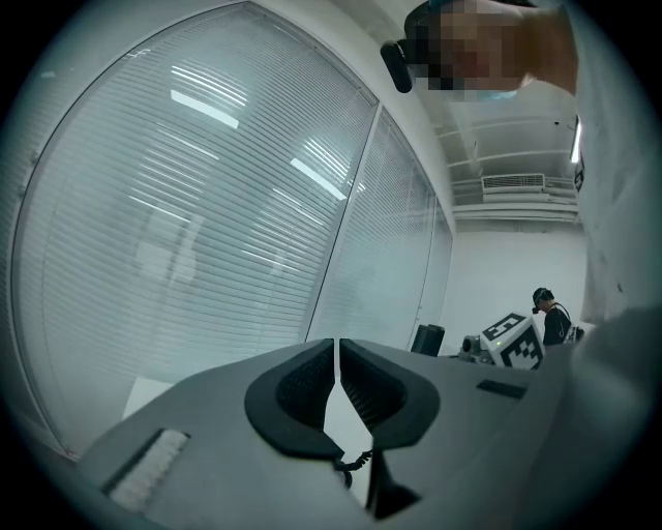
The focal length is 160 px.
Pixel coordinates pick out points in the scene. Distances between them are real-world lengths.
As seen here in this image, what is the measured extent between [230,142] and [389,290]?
1.010 m

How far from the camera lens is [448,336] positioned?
68.25 inches

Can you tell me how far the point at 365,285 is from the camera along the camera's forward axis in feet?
2.515

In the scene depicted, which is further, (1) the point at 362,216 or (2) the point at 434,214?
(2) the point at 434,214

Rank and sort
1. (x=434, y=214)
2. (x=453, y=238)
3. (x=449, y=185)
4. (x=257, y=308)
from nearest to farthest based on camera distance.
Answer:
(x=257, y=308) < (x=434, y=214) < (x=449, y=185) < (x=453, y=238)

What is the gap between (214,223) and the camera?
357 mm

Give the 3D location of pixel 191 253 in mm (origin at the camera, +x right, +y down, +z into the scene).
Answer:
(-363, -30, 325)

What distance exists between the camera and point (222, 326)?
38.6 cm

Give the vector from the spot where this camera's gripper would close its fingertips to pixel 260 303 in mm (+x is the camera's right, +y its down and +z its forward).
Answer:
(-234, 71, 350)

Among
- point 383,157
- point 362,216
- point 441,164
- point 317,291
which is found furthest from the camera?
point 441,164

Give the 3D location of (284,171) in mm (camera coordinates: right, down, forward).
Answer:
(-157, -314, 468)

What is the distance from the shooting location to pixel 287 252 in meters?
0.506

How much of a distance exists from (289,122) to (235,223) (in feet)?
1.388

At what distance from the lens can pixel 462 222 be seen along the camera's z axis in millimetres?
2123

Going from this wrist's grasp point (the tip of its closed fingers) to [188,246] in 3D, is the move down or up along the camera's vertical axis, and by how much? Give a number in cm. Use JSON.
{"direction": "up", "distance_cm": 9.9}

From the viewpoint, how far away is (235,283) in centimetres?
40.8

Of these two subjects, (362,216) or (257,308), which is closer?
(257,308)

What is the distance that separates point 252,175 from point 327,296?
1.663 feet

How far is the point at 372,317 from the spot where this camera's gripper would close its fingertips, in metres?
0.796

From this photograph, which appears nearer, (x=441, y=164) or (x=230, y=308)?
(x=230, y=308)

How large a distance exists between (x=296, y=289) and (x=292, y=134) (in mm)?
568

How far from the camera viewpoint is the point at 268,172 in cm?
43.4

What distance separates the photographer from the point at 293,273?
0.528m

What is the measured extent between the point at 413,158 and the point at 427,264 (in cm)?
92.8

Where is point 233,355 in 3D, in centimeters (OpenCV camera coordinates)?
(-31.1, 28.8, 40.4)

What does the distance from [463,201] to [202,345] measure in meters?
3.455

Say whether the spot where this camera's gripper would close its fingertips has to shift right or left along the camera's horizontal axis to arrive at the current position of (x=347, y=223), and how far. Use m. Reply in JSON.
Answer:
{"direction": "right", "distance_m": 0.052}
